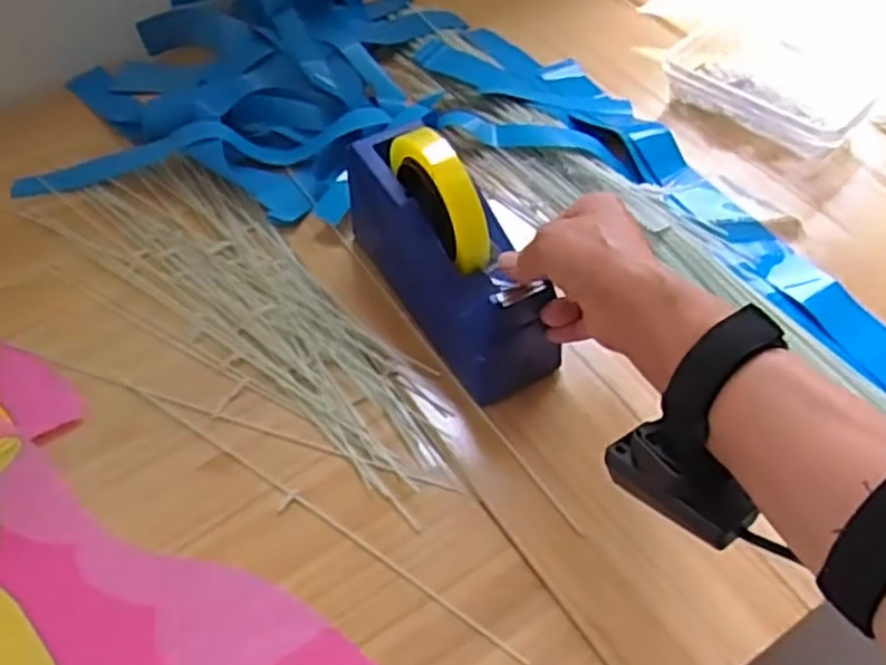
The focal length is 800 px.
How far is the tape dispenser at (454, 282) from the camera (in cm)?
55.8
